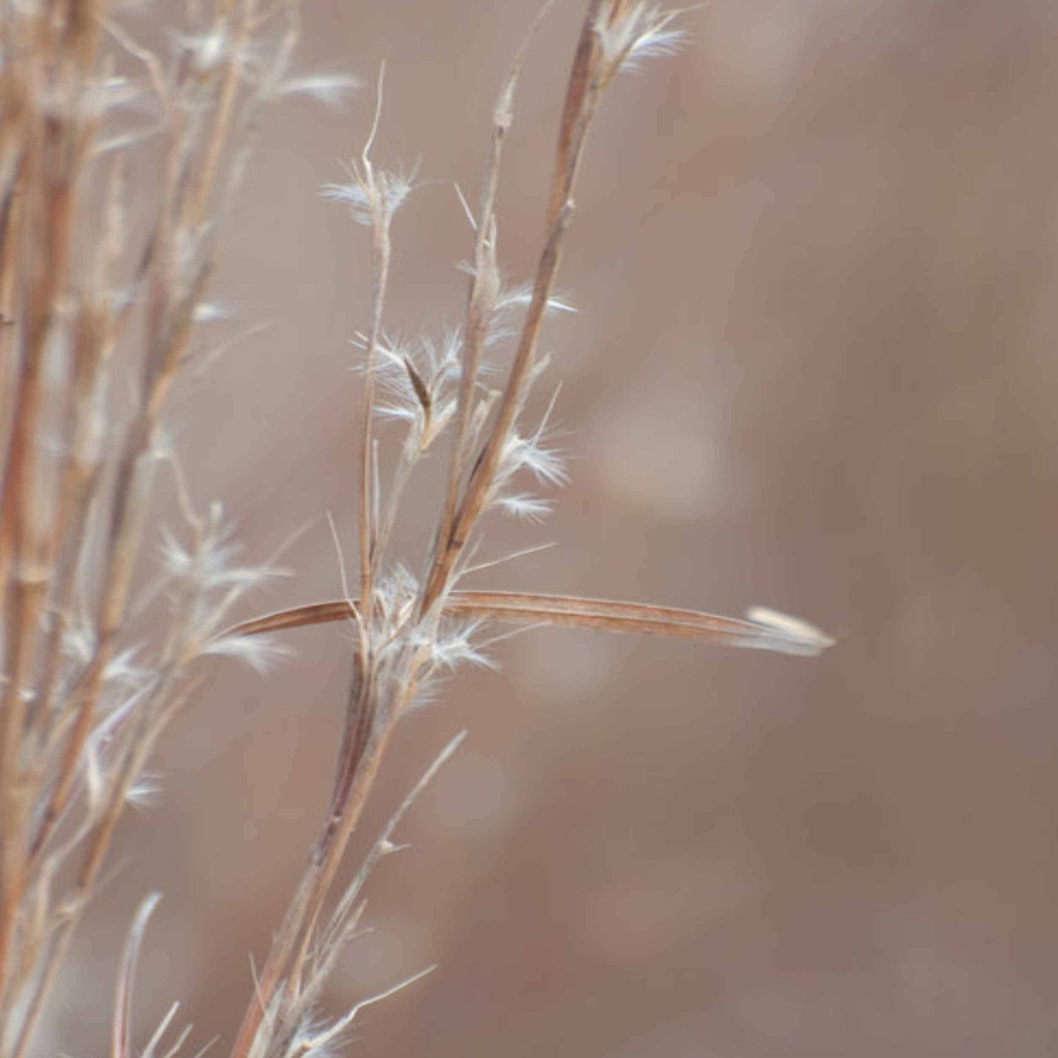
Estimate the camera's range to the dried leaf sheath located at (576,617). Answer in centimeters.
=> Around 21.4 cm.
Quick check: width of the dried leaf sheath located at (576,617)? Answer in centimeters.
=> roughly 0.3 cm
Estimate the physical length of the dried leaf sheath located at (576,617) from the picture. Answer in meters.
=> It's about 0.060 m long.
